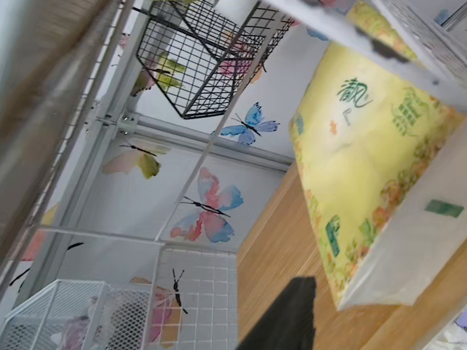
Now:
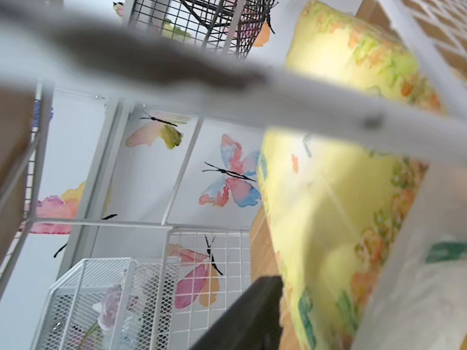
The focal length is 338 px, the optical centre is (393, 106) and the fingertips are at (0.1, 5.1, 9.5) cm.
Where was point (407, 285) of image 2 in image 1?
[411, 223]
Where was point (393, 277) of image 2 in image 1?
[403, 215]
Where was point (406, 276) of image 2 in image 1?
[412, 217]
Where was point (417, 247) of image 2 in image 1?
[422, 198]
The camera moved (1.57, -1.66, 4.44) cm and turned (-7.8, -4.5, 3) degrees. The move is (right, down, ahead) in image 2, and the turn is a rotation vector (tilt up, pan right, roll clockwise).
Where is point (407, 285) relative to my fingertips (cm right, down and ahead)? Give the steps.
Match in image 1: (411, 223)
Lens distortion: small
Corrected for the turn = (411, 223) rotated by (7.8, 4.5, -3) degrees = (441, 172)
Disparity in y = 172 − 285 = -113 px
Pixels from centre = 172 − 106 = 66 px
Depth = (focal length × move down − pixels from centre × move ahead) / disparity = (338 × (-1.66) − 66 × 4.44) / (-113) = (-561.08 − 293.04) / (-113) = -854.12 / (-113) = 7.6 cm
Right of the camera ≈ 0.3 cm
Down from the camera ≈ 3.7 cm
From the fingertips = (right, down, depth) − fingertips = (0.3, 3.7, 7.6) − (0.1, 5.1, 9.5) = (0.2, -1.4, -1.9) cm
Is that point where the fingertips would close? no
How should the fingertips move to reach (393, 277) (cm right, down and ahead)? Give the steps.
Match in image 1: (403, 215)
Lens distortion: small
Corrected for the turn = (403, 215) rotated by (7.8, 4.5, -3) degrees = (433, 165)
Disparity in y = 165 − 277 = -112 px
Pixels from centre = 165 − 106 = 59 px
Depth = (focal length × move down − pixels from centre × move ahead) / disparity = (338 × (-1.66) − 59 × 4.44) / (-112) = (-561.08 − 261.96) / (-112) = -823.04 / (-112) = 7.3 cm
Right of the camera ≈ 0.0 cm
Down from the camera ≈ 3.5 cm
From the fingertips = (right, down, depth) − fingertips = (0.0, 3.5, 7.3) − (0.1, 5.1, 9.5) = (-0.1, -1.6, -2.2) cm
Is that point where the fingertips would close? no
